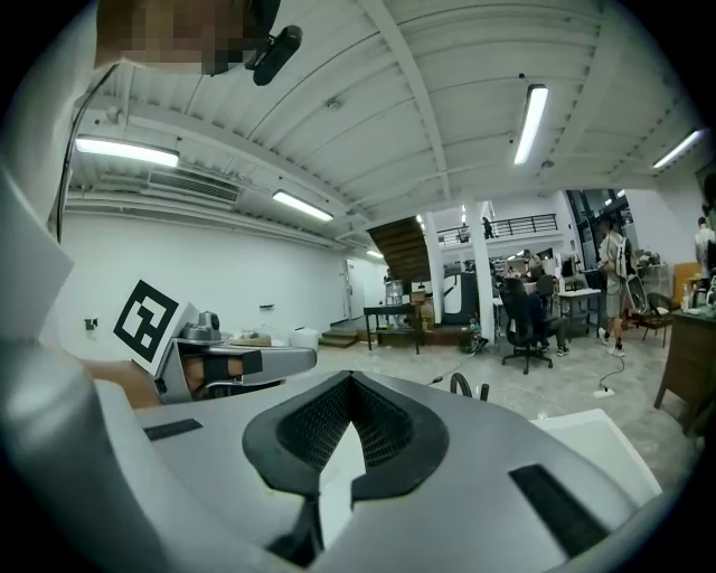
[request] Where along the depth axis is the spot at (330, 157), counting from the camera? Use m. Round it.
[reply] 1.81 metres
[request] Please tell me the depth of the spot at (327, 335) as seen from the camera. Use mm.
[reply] 3978 millimetres
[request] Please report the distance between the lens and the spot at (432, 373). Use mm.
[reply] 1936 millimetres
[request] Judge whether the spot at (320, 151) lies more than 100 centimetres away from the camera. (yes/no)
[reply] yes
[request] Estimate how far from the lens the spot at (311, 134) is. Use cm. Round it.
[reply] 142 centimetres
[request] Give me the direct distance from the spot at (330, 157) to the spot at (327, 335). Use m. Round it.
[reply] 3.54 metres
